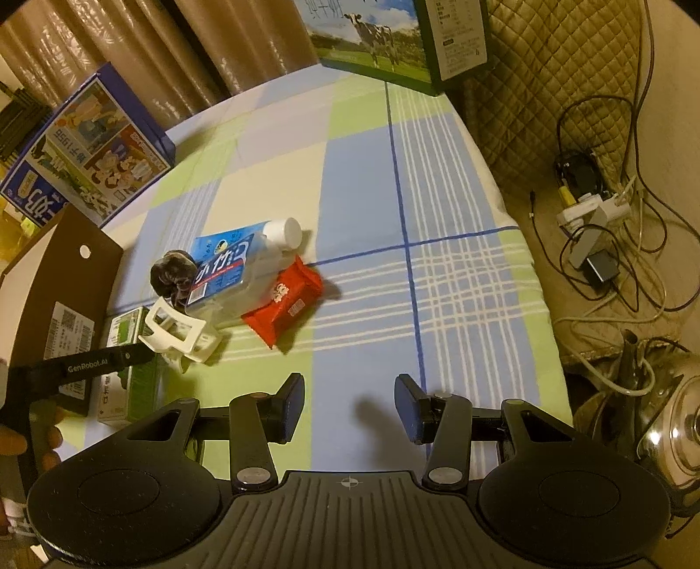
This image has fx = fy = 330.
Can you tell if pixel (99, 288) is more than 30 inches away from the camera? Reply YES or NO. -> NO.
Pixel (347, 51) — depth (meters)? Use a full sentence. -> Pixel (347, 51) appears at a camera distance of 0.385 meters.
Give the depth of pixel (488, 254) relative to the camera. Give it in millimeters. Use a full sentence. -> The camera is separated from pixel (488, 254) by 228 millimeters.
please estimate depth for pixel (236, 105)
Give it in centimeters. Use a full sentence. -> From the lens, pixel (236, 105) is about 50.1 centimeters away.
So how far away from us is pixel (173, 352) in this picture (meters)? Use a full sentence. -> From where the picture was taken, pixel (173, 352) is about 0.252 meters away.
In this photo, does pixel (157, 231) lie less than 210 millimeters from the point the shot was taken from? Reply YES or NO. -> NO.
